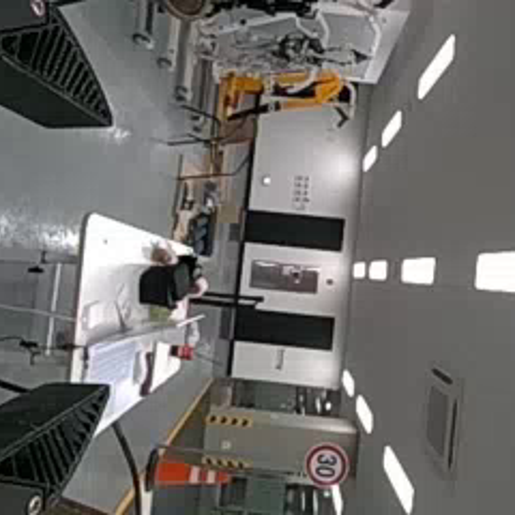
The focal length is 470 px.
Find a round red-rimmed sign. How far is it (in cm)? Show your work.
Position in the image: (327, 458)
Edge pixels: (305, 466), (348, 466)
Apparent size = 348 - 305 = 43 px
Actual size ≈ 45.5 cm
Distance from the camera = focal length · actual size / apparent size = 470 · 45.5 / 43 = 497.3 cm
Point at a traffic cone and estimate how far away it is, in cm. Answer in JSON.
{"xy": [177, 475], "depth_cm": 458.7}
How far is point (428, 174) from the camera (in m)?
5.208
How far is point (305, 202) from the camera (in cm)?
923.3
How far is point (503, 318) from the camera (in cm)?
319.8
